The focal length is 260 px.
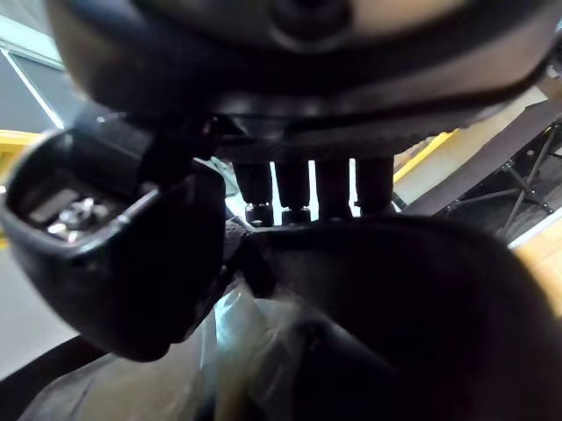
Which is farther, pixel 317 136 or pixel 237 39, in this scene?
pixel 317 136

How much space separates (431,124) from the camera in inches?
2.40

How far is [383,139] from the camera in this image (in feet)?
0.221

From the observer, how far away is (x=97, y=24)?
4.3 centimetres

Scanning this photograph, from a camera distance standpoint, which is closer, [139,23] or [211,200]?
[139,23]

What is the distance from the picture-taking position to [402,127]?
0.061 meters

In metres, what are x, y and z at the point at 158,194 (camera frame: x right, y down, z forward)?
(-0.029, -0.005, 0.061)

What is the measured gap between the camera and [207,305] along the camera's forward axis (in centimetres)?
8.7

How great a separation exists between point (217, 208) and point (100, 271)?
33mm

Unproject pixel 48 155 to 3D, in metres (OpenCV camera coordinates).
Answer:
(-0.055, -0.014, 0.061)

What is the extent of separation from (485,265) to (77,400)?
0.762 feet

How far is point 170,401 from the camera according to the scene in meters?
0.121

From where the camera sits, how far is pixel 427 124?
6.1 cm

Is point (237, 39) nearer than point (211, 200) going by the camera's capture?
Yes

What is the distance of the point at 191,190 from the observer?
0.068 metres

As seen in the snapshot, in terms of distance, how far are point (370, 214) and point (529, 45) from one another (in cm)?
5.9

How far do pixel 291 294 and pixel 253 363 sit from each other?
1.20 inches

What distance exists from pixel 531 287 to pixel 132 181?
98 mm

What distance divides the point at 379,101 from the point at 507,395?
0.067 meters

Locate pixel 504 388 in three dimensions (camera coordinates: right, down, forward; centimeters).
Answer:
(4.6, 3.6, 5.5)

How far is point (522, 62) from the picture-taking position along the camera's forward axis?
0.049m
